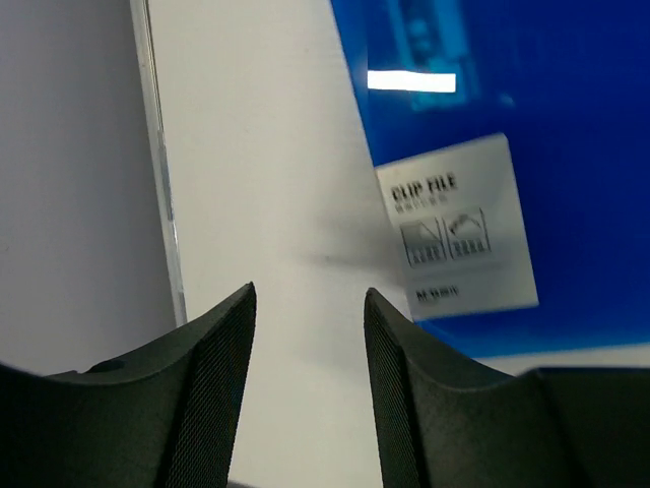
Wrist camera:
[request] Next, the distance between the folder located at 568,93 and the spot at pixel 208,162. (Unit: cm) No need to be exact. Digits only.
[reply] 16
[request] How much farther from the viewer is the spot at pixel 208,162 than the spot at pixel 76,377, in cm? No need to be exact. Digits only.
[reply] 13
[request] What is the distance between the spot at pixel 41,305 and the spot at pixel 287,282, measured point to point, in cm? No need to be exact. Digits only.
[reply] 12
[request] Please tell me whether the folder located at 568,93 or the spot at pixel 287,282 is farther from the camera.
[reply] spot at pixel 287,282
[request] Calculate the distance from the spot at pixel 441,236 to the spot at pixel 439,106. (Unit: cm) No need to be exact. Digits only.
[reply] 6
